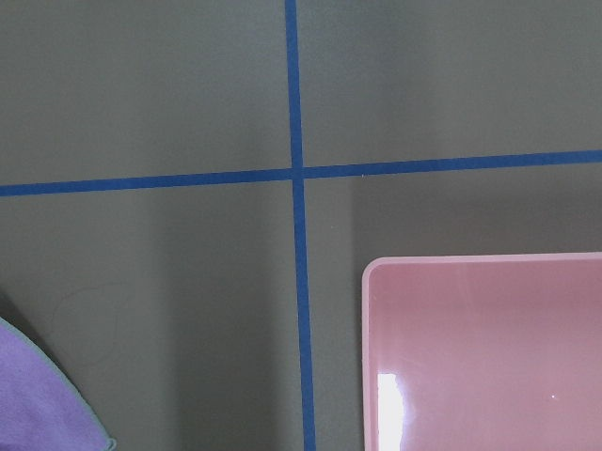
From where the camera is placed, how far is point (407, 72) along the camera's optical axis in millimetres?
377

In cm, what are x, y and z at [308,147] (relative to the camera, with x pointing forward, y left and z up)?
(38.2, -0.5, 6.8)

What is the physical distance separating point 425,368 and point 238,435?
17.3 cm

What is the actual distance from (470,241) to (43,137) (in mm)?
394

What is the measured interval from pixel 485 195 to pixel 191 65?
11.13 inches

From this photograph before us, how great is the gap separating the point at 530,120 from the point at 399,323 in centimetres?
20.6

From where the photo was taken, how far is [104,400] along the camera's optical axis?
39.2 centimetres

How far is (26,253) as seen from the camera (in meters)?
0.40

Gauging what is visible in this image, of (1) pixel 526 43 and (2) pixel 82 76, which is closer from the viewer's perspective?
(1) pixel 526 43

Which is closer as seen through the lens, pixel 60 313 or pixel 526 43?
pixel 526 43

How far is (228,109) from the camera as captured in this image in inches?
15.27

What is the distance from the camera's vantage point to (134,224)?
39.2 cm

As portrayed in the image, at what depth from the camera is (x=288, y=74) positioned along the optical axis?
15.13 inches

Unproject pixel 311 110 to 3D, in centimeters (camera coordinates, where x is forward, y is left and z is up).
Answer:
(38.2, -0.8, 10.0)

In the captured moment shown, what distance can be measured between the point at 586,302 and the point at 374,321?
175mm

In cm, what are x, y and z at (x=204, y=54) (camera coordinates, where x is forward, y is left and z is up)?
(39.0, 8.8, 15.2)

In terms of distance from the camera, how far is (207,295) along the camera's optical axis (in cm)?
38.6

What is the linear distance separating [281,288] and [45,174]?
242mm

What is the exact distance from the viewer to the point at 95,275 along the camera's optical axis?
39.4 centimetres

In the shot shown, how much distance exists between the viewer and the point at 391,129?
0.38m
